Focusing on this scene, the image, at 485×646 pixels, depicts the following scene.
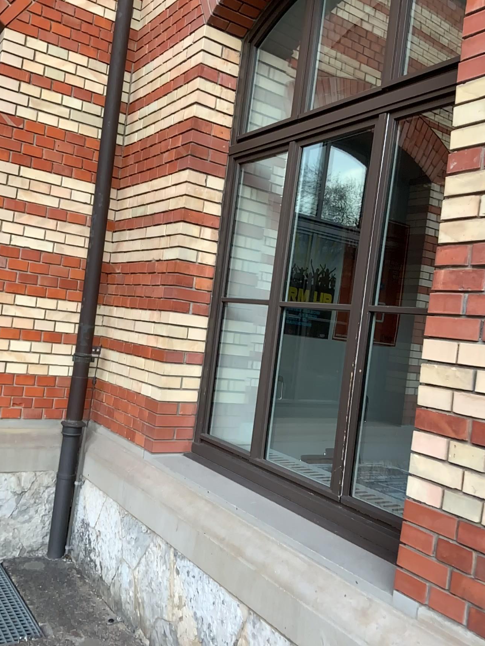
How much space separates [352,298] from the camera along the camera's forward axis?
249cm

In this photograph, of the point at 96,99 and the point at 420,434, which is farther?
the point at 96,99

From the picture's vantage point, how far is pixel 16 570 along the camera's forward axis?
345 centimetres

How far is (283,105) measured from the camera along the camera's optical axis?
3.61m

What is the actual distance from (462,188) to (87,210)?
8.90 ft

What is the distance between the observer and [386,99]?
7.96ft

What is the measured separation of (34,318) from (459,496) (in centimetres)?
289

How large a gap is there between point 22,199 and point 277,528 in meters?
2.56

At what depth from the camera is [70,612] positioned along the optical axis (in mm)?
3062

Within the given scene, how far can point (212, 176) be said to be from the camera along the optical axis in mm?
3325

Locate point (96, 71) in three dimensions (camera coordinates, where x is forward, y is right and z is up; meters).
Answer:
(3.88, -0.93, 1.61)

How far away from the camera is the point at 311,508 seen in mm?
2478

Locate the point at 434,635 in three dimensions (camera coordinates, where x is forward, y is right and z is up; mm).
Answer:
(1680, 535, -873)

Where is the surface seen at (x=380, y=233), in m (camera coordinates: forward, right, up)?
(2.44, 0.56, 0.36)

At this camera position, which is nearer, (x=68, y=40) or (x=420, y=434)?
(x=420, y=434)

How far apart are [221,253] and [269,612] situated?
1.91 metres

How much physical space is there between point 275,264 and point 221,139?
0.87 metres

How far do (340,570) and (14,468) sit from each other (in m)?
2.45

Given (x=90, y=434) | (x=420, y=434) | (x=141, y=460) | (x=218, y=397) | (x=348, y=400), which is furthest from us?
(x=90, y=434)

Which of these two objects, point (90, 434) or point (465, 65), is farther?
point (90, 434)

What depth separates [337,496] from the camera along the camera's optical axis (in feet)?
8.03

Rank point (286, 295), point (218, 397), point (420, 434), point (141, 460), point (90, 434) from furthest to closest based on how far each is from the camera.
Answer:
point (90, 434) → point (218, 397) → point (141, 460) → point (286, 295) → point (420, 434)

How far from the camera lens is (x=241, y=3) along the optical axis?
324 centimetres
